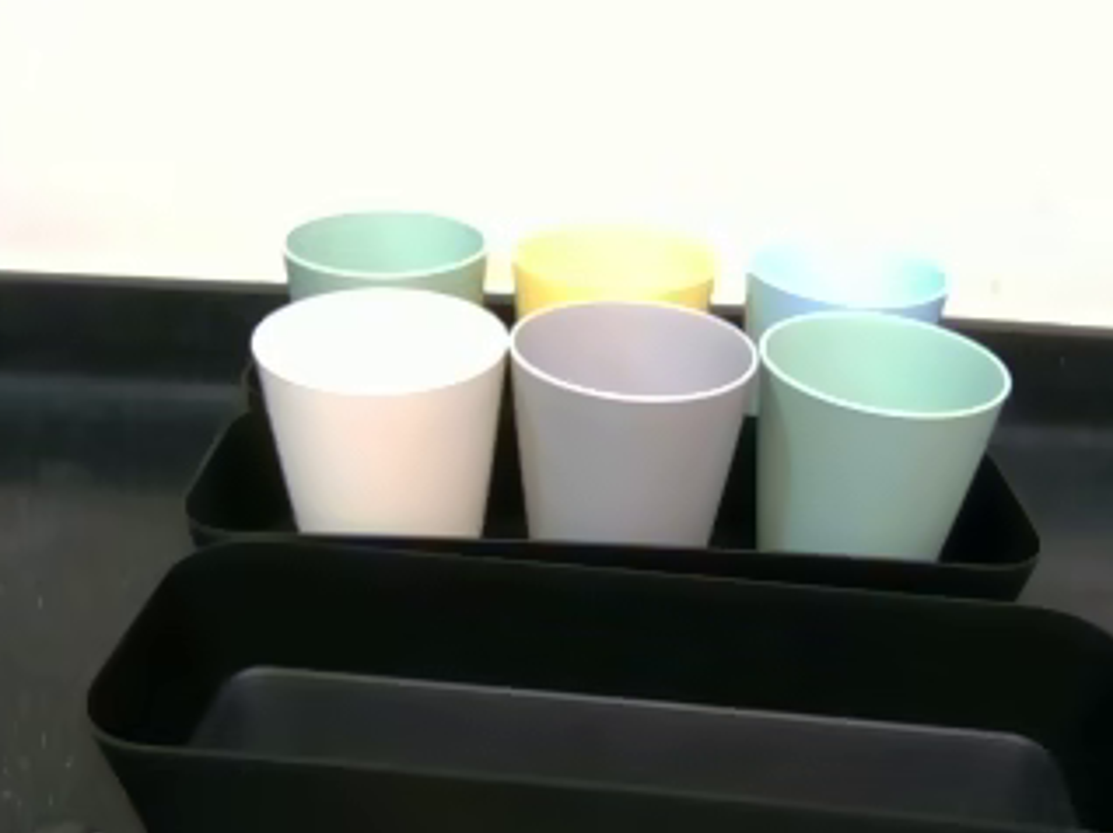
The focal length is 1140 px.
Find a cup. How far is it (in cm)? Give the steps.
Position in the image: (838, 467)
Edges: (759, 428), (986, 441)
Apparent size = sqrt((986 - 759)^2 + (441 - 428)^2) = 227 px
Actual size ≈ 6.5 cm
Depth = focal length * actual size / apparent size = 1140 * 6.5 / 227 = 32.6 cm
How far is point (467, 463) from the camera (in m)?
0.35
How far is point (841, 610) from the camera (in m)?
0.31
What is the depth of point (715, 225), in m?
0.46
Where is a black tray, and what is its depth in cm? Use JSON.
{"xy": [565, 726], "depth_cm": 32.7}
